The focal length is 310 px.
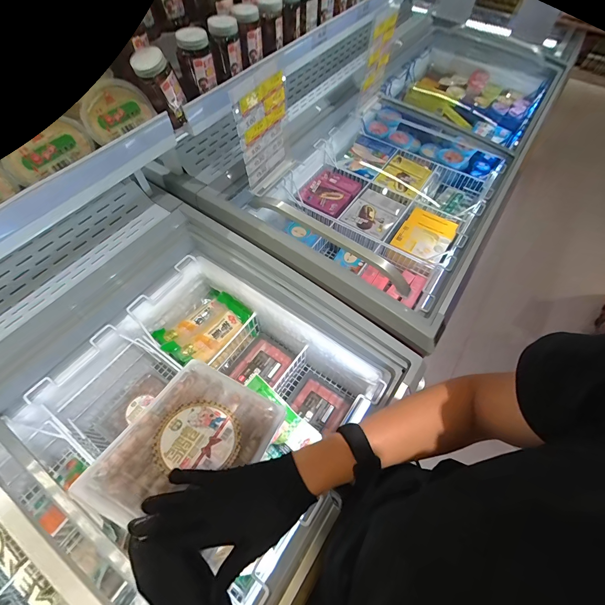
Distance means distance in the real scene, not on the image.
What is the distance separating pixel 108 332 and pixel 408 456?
2.530 ft

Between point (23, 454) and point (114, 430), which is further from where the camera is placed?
point (114, 430)

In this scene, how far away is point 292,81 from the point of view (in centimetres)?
118.3

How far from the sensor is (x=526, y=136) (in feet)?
3.919

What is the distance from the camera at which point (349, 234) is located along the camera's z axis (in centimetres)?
114.2

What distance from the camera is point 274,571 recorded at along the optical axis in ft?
1.838

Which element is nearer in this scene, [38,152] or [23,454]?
[38,152]

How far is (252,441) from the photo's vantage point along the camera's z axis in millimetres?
419

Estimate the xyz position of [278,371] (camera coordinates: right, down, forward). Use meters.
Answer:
(-0.076, 0.219, 0.970)

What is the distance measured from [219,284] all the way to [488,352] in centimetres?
173.1

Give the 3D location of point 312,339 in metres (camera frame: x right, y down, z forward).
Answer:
(0.028, 0.102, 0.843)

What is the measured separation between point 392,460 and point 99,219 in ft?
2.890

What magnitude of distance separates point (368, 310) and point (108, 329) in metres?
0.676

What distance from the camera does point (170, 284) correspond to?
896mm

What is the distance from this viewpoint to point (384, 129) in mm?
1539

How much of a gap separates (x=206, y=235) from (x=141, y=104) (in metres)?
0.327

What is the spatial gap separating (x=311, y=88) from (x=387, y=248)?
732mm

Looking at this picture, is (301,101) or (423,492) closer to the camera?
(423,492)

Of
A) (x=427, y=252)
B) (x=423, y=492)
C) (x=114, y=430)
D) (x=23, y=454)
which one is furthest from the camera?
(x=427, y=252)

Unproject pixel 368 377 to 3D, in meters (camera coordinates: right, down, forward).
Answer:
(0.171, 0.194, 0.787)

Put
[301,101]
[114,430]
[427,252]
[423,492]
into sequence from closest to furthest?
[423,492] < [114,430] < [427,252] < [301,101]

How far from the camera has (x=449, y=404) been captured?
0.361m

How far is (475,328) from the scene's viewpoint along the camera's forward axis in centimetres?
187.4
